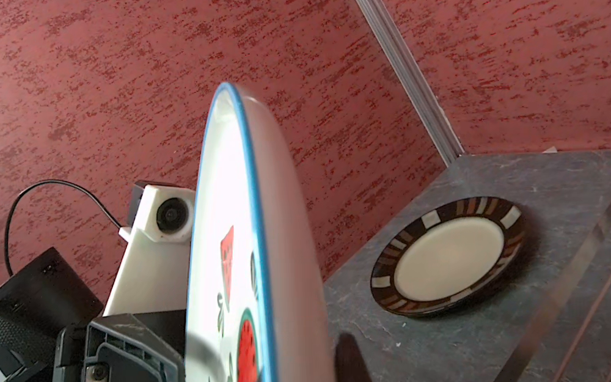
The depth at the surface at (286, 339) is 7 cm.
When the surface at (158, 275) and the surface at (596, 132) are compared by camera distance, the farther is the surface at (596, 132).
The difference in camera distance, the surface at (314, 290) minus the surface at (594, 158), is -51 cm.
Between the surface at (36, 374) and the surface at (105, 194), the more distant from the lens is the surface at (105, 194).
